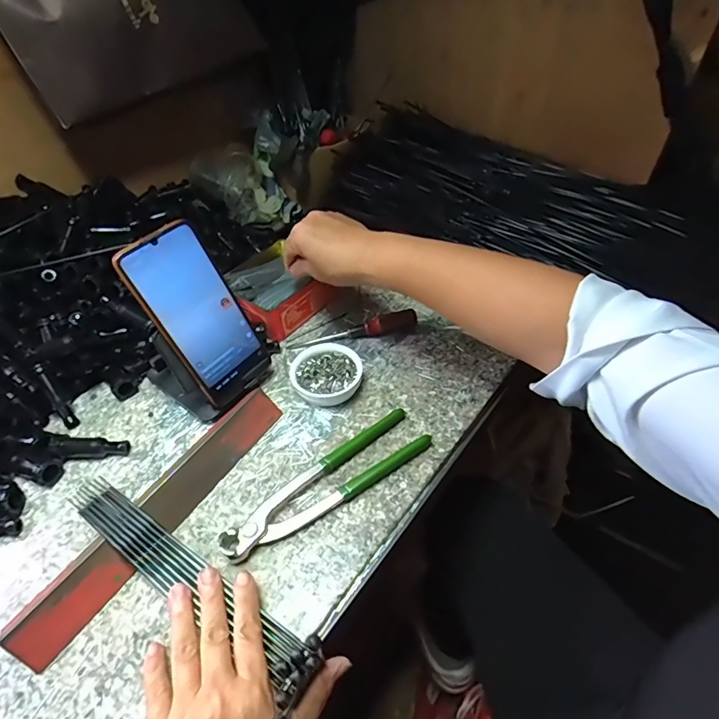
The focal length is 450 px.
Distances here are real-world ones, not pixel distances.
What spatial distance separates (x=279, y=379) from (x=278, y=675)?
0.27m

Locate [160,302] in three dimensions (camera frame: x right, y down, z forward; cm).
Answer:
(-17.6, -5.0, 39.4)

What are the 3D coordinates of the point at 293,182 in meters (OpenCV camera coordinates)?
(-0.110, -0.292, 0.735)

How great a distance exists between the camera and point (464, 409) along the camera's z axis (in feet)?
1.48

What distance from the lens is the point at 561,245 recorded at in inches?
22.72

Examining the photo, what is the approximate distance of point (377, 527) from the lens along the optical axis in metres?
0.37

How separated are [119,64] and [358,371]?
17.92 inches

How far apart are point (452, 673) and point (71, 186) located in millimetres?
964

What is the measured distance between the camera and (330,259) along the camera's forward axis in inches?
16.93

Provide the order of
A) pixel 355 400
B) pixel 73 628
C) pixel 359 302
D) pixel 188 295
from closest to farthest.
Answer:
pixel 73 628 < pixel 188 295 < pixel 355 400 < pixel 359 302

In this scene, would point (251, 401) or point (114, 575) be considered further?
point (251, 401)

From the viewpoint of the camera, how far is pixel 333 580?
344 millimetres

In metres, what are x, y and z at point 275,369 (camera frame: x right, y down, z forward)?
(-0.094, 0.012, 0.501)

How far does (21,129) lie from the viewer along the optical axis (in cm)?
55.1

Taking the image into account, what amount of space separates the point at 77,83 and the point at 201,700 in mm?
609

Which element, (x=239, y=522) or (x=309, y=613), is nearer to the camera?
(x=309, y=613)

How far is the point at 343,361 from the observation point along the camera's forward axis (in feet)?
1.56

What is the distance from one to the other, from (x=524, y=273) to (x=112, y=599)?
41.3 centimetres

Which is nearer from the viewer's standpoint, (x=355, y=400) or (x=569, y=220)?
(x=355, y=400)

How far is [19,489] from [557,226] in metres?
0.67

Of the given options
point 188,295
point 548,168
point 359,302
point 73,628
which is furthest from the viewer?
point 548,168

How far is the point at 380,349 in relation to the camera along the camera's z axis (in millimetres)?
514

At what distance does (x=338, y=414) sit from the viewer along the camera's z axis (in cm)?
45.3
